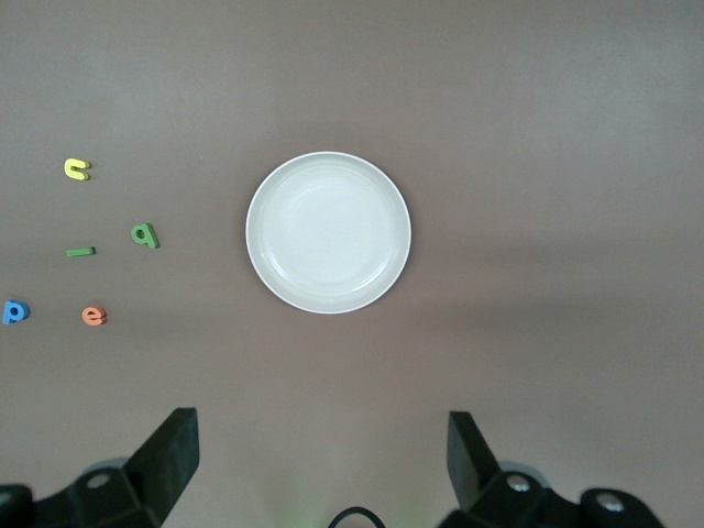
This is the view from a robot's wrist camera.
> How far away does the beige plate at (328, 233) sit from the point where this was shot?
Roughly 53.4 cm from the viewpoint.
> How far is the spot at (91, 497) from where the picture was taken?
Somewhere near 9.9 cm.
> Next, the distance between the beige plate at (328, 233) and the spot at (528, 188).
Around 25.4 cm, point to point.
> How much distance separates the camera from the spot at (528, 188)?
Roughly 52.3 cm.
